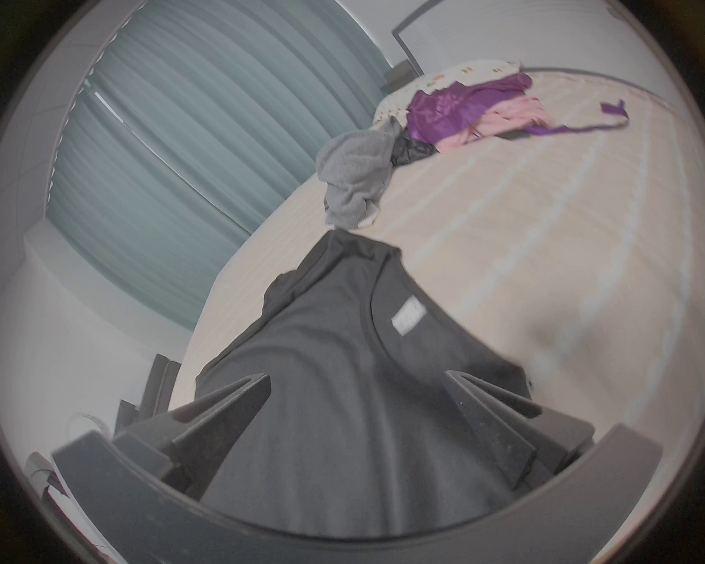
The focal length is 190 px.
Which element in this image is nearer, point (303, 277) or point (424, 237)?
point (424, 237)

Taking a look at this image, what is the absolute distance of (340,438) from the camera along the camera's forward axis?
136 mm

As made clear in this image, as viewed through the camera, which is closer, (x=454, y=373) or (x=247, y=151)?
(x=454, y=373)

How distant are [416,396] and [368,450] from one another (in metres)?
0.06

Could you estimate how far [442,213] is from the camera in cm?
21.6

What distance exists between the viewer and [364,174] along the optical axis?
0.32 metres

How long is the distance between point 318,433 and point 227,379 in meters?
0.28

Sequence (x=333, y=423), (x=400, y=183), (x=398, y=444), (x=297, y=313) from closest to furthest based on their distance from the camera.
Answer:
(x=398, y=444), (x=333, y=423), (x=297, y=313), (x=400, y=183)

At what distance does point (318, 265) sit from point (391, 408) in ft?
0.72

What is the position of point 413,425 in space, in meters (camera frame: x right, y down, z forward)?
(0.044, 0.102, 0.113)

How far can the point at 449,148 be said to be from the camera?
0.29 metres

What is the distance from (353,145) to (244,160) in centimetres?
127.6

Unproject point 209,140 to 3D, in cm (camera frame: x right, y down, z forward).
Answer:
(-101.4, -100.2, 94.5)

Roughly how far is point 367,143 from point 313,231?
0.744 feet

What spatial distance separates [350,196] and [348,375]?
0.834 feet

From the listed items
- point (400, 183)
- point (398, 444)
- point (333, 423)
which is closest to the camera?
point (398, 444)

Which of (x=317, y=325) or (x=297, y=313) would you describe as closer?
(x=317, y=325)

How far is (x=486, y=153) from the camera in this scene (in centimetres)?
22.3

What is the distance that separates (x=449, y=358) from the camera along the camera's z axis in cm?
12.8

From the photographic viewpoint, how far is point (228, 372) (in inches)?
12.75

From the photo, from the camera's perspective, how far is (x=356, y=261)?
25.6 cm

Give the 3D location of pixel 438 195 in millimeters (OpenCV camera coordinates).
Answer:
(122, -122, 241)

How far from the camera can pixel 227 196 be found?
1240mm
